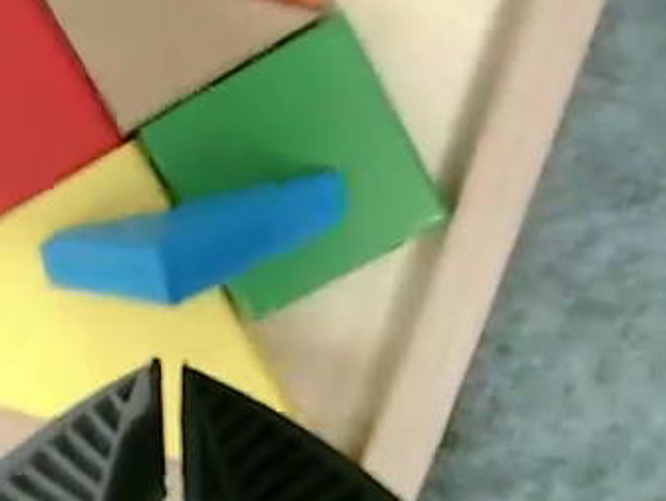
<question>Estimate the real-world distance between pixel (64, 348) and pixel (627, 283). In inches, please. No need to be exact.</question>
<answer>4 in.</answer>
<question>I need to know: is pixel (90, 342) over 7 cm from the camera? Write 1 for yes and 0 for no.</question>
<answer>1</answer>
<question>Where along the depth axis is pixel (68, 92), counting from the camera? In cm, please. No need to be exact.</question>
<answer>13 cm.</answer>
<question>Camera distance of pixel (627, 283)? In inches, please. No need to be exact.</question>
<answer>6 in.</answer>
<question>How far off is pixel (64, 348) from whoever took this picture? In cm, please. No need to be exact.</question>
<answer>14 cm.</answer>
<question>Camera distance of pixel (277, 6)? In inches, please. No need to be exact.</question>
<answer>5 in.</answer>
